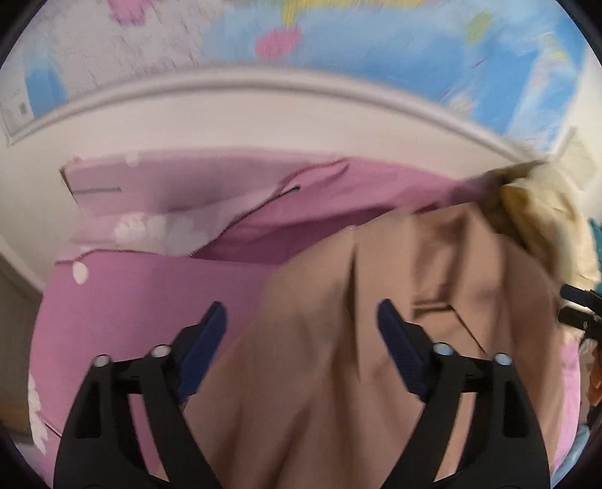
Depth comparison of the white headboard at (x=263, y=112) and pixel (x=392, y=210): the farther is pixel (x=392, y=210).
Relative to the camera, pixel (x=467, y=324) sits at a depth of 19.5cm.
From the viewpoint of this photo, the pink bedsheet at (x=124, y=293) is 19.3cm away.
The real-world distance between pixel (x=202, y=58) and the pink bedsheet at (x=124, y=293) is approximately 24.1cm.
From where the picture was taken, pixel (x=273, y=177) is about 23.4cm away.
The camera sees pixel (x=379, y=119) at a depth of 18.4cm.
Between pixel (x=354, y=411) and pixel (x=300, y=149), the greater distance from the camera belongs to pixel (x=300, y=149).
The white headboard at (x=263, y=112) and pixel (x=300, y=149) are 5.3cm apart.
